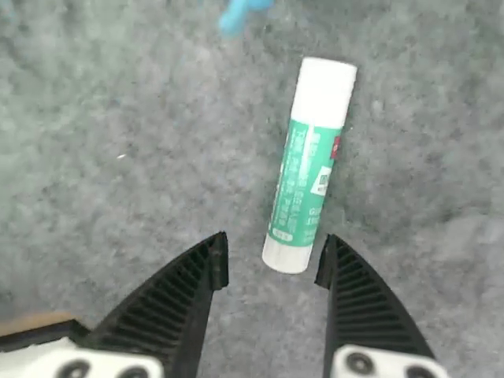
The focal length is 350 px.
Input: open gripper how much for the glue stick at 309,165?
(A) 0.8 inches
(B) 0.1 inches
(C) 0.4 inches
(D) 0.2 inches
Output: A
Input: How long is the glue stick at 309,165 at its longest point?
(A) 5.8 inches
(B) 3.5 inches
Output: B
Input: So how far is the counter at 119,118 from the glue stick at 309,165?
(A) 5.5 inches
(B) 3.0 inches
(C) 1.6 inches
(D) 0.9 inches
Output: B
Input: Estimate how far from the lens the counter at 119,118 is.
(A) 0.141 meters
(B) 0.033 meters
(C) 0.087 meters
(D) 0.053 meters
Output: A
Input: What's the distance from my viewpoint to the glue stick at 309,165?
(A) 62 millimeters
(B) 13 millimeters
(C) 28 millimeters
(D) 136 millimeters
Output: D
